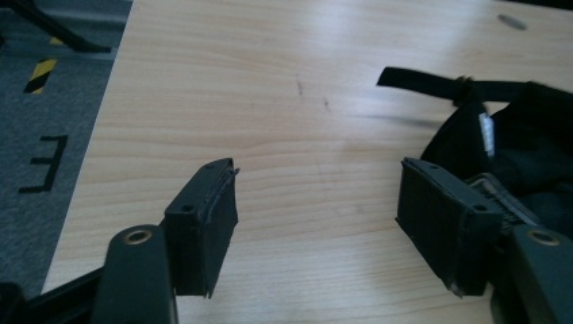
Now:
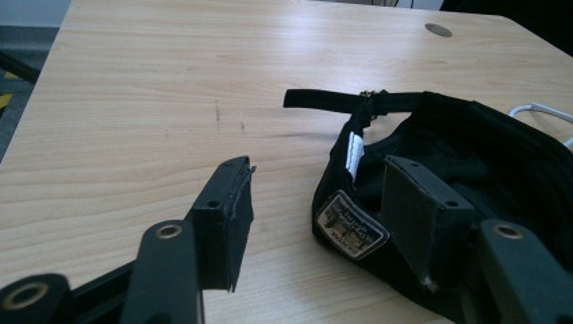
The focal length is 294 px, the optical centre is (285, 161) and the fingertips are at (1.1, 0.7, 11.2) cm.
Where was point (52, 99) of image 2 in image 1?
[137, 58]
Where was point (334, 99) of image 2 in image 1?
[429, 82]
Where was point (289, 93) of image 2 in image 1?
[386, 71]
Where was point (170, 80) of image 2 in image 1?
[250, 49]
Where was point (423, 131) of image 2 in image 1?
[519, 124]
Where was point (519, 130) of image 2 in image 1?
out of view
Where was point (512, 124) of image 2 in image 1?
out of view
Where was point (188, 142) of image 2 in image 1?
[274, 113]
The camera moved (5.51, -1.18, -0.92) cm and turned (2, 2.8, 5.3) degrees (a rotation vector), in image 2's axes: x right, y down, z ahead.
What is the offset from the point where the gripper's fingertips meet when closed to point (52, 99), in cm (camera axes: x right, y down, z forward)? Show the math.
Match in image 1: (137, 58)
Lens distortion: small
Without the rotation = (137, 58) rotated by (-2, -2.8, -5.3) degrees = (112, 82)
Parallax in x = 112 − 52 = 60 px
Pixels from centre = 112 − 285 = -173 px
Depth = (focal length × move right − pixels from centre × move ahead) / parallax = (294 × 5.51 − (-173) × (-0.92)) / 60 = (1619.94 − 159.16) / 60 = 1460.78 / 60 = 24.3 cm
Right of the camera ≈ -19.5 cm
Down from the camera ≈ -5.2 cm
From the fingertips = (right, down, depth) − fingertips = (-19.5, -5.2, 24.3) − (1.1, 0.7, 11.2) = (-20.6, -5.9, 13.1) cm
If I closed now, would that point be between the fingertips? no
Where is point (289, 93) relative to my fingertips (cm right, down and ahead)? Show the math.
Match in image 1: (386, 71)
Lens distortion: small
Without the rotation = (386, 71) rotated by (-2, -2.8, -5.3) degrees = (361, 75)
Parallax in x = 361 − 289 = 72 px
Pixels from centre = 361 − 285 = 76 px
Depth = (focal length × move right − pixels from centre × move ahead) / parallax = (294 × 5.51 − 76 × (-0.92)) / 72 = (1619.94 − (-69.92)) / 72 = 1689.86 / 72 = 23.5 cm
Right of the camera = (x − centre x) × depth / focal length = (289 − 285) × 23.5 / 294 = 0.3 cm
Down from the camera = (y − centre y) × depth / focal length = (93 − 161) × 23.5 / 294 = -5.4 cm
From the fingertips = (right, down, depth) − fingertips = (0.3, -5.4, 23.5) − (1.1, 0.7, 11.2) = (-0.8, -6.1, 12.3) cm
If I closed now, would that point be between the fingertips? no
